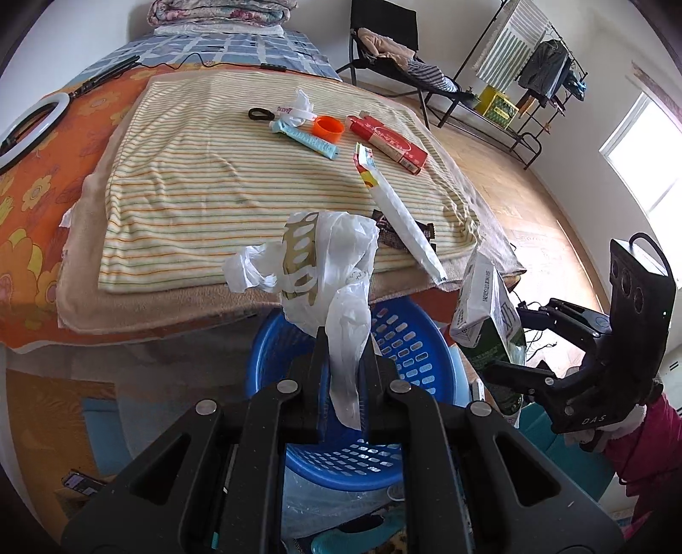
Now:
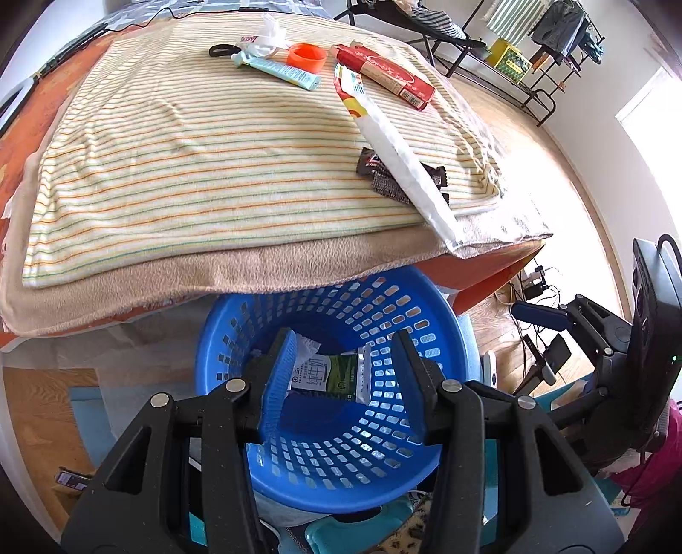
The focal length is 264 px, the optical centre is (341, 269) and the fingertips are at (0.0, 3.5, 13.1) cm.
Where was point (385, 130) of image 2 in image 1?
[390, 197]
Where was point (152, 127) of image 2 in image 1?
[215, 178]
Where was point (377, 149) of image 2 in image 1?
[384, 211]
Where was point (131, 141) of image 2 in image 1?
[199, 188]
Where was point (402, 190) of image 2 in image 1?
[402, 242]
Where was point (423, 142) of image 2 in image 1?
[417, 203]
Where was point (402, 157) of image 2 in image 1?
[402, 219]
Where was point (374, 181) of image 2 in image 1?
[382, 236]
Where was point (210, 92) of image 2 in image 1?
[258, 155]
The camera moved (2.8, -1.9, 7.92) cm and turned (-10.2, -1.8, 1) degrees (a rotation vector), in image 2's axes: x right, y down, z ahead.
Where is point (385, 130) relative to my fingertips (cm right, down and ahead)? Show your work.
Match in image 1: (390, 197)
Lens distortion: too large to triangulate
Estimated depth ≈ 19.8 cm
Right of the camera ≈ 3.7 cm
Down from the camera ≈ -11.7 cm
Offset = (right, down, depth) − fingertips = (3.7, -11.7, 19.8) − (0.0, 3.5, 13.1) = (3.7, -15.2, 6.7) cm
Between the fingers? no
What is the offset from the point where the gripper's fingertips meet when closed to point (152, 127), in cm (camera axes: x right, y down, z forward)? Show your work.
Match in image 1: (215, 178)
Lens distortion: too large to triangulate
Estimated depth ≈ 15.6 cm
Right of the camera ≈ -16.1 cm
Down from the camera ≈ -12.1 cm
Offset = (right, down, depth) − fingertips = (-16.1, -12.1, 15.6) − (0.0, 3.5, 13.1) = (-16.1, -15.6, 2.5) cm
Between the fingers? no
